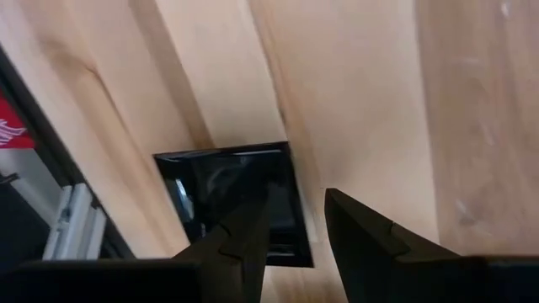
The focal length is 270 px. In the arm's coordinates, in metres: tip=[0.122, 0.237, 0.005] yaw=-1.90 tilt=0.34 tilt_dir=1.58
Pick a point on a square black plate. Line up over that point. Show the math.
Square black plate: at (227, 189)
Spot straight below the gripper: (310, 175)
Error right in the image ≈ -0.034 m
Error up in the image ≈ -0.004 m
Image right, in the arm's axes = (cos(yaw), sin(yaw)) = (cos(-1.90), sin(-1.90)) = (-0.323, -0.946)
Image up, in the arm's axes = (-sin(yaw), cos(yaw)) = (0.946, -0.323)
Move = error right * image right + error up * image up = -0.034 * (-0.323, -0.946) + (-0.004) * (0.946, -0.323) = (0.007, 0.033) m
Target = tip + move = (0.122, 0.237) + (0.007, 0.033) = (0.129, 0.270) m
Length of the move = sqrt(0.007^2 + 0.033^2) = 0.034 m
Lined up already (within 0.02 m)? 0.034 >= 0.02, so no
